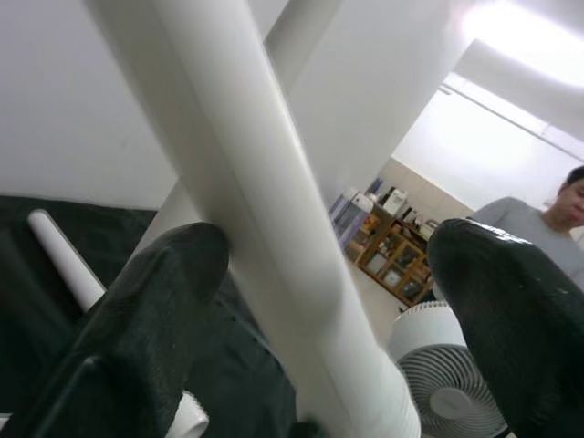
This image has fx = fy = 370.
Operator: Is it the case that pixel x=172, y=400 is closer to the camera than the held leg @ x=274, y=229?
Robot: yes
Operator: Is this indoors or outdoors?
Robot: It is indoors, in a brightly lit room with white walls.
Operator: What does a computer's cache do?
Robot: It keeps frequently used data close at hand so it can be accessed faster.
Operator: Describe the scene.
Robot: Two dark gripper fingers are on either side of a long white cylindrical bar in a bright indoor room. More white bars and black fabric are on the left. On the right are a white fan, a wooden shelf unit with items on top, and a person in a grey shirt.
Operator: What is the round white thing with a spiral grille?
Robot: It is a fan.
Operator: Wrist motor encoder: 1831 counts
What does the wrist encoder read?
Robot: 1831 counts
